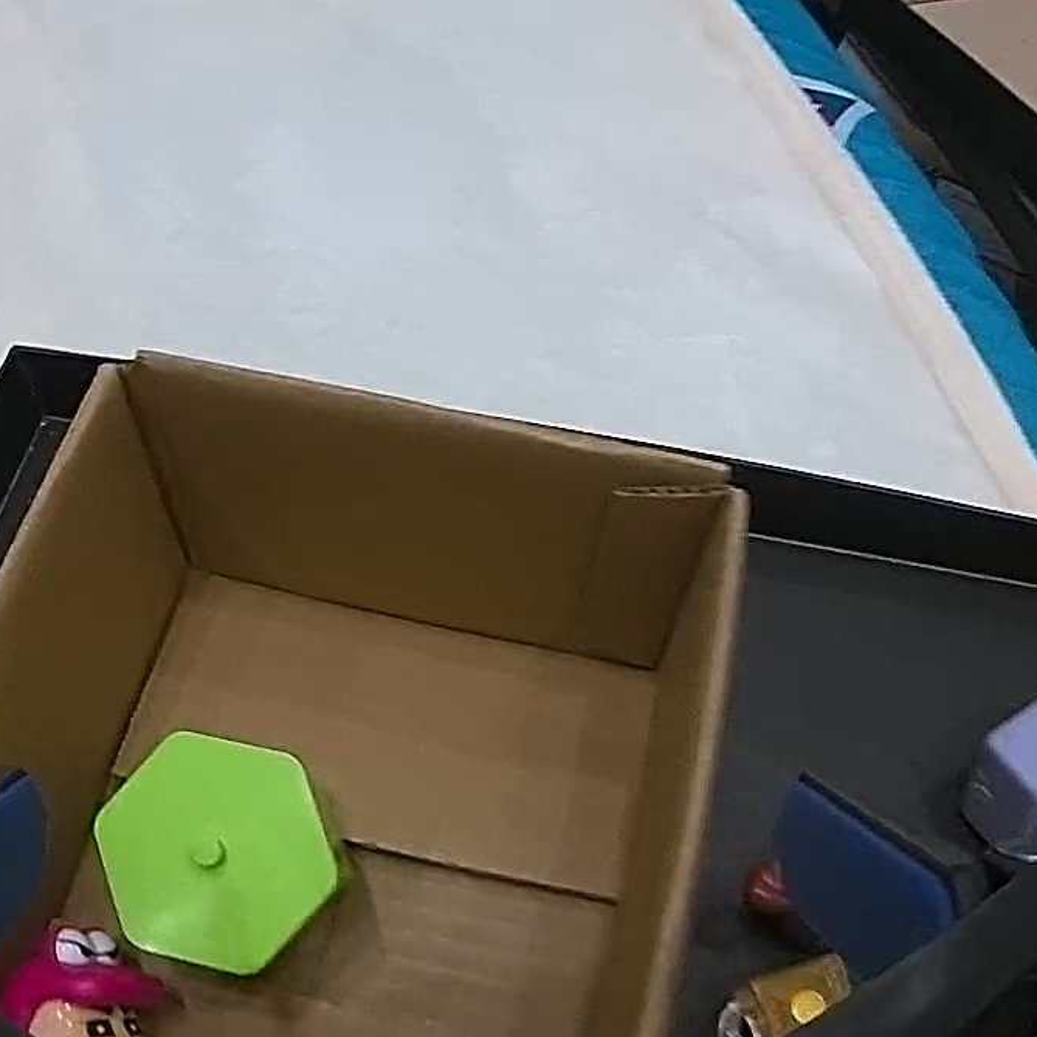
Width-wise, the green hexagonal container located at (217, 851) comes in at 2.1in.
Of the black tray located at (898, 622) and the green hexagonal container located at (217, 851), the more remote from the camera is the black tray.
